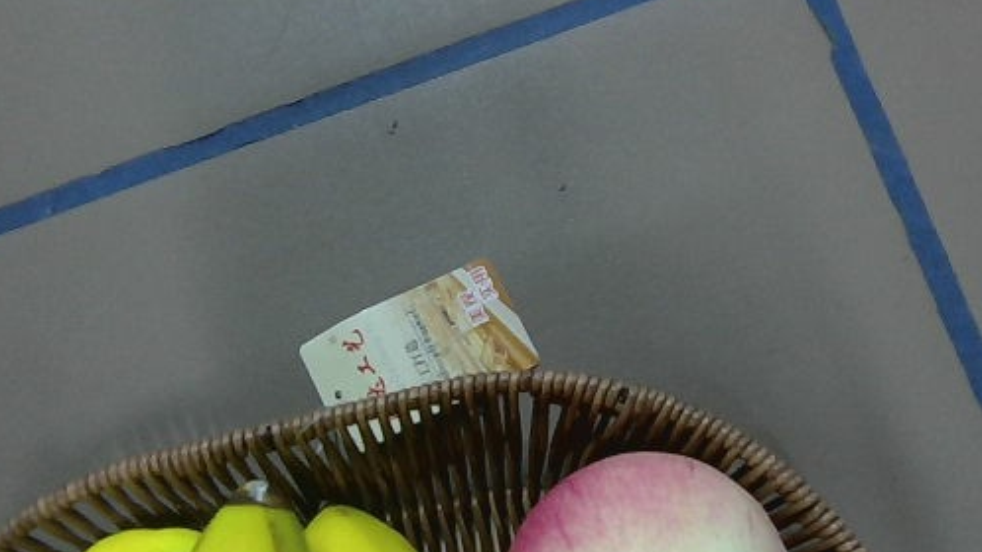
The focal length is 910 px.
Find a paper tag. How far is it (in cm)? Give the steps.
Pixel: (452, 328)
Edges: (320, 395), (513, 309)
Apparent span = √((513 - 320)² + (395 - 309)²) = 211 px
Physical span ≈ 7.2 cm
Depth = focal length · physical span / apparent span = 910 · 7.2 / 211 = 31.1 cm
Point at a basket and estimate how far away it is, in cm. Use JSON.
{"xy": [452, 458], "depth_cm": 28.8}
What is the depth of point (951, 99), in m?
0.319
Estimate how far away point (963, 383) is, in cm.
30.6
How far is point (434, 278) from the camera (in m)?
0.316
